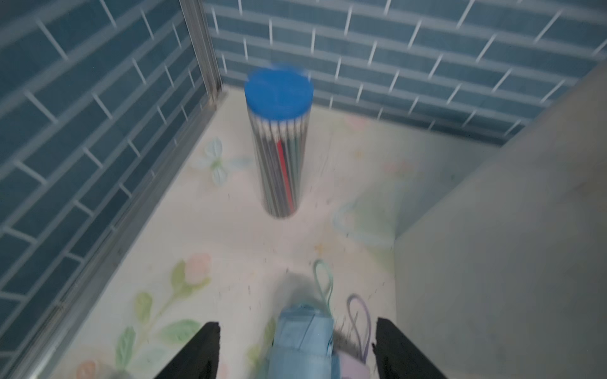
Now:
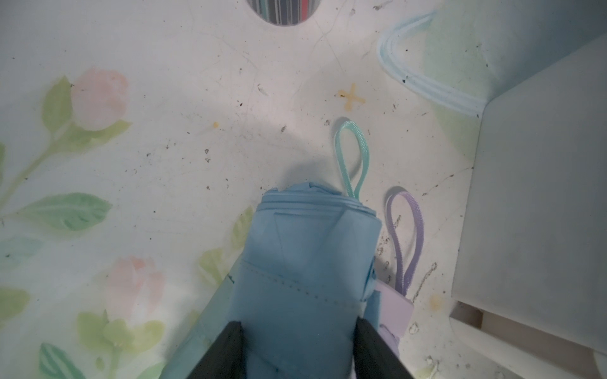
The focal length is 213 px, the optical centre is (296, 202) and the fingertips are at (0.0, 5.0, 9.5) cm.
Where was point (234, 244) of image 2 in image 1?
[265, 341]
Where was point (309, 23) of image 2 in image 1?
[295, 214]
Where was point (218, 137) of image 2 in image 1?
[254, 279]
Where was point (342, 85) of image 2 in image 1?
[315, 242]
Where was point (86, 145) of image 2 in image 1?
[190, 292]
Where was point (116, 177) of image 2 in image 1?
[204, 308]
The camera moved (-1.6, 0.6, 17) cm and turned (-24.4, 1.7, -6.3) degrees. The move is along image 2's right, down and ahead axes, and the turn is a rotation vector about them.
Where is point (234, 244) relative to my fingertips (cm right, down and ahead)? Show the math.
In image 1: (265, 341)
Lens distortion: small, but non-square pixels can throw off triangulation
Estimated depth: about 15.8 cm
Right of the camera: about -4.6 cm
Down from the camera: about 2.9 cm
From the fingertips = (right, down, depth) - fingertips = (-4.6, 2.9, 15.8) - (0.0, 5.0, 9.5) = (-4.6, -2.1, 6.3) cm
Between the fingers? no
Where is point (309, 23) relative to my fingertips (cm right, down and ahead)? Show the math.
In image 1: (295, 214)
Lens distortion: small, but non-square pixels can throw off triangulation
Estimated depth: about 18.2 cm
Right of the camera: about 1.1 cm
Down from the camera: about -14.4 cm
From the fingertips = (right, down, depth) - fingertips = (1.1, -14.4, 18.2) - (0.0, 5.0, 9.5) = (1.1, -19.4, 8.7) cm
Between the fingers? no
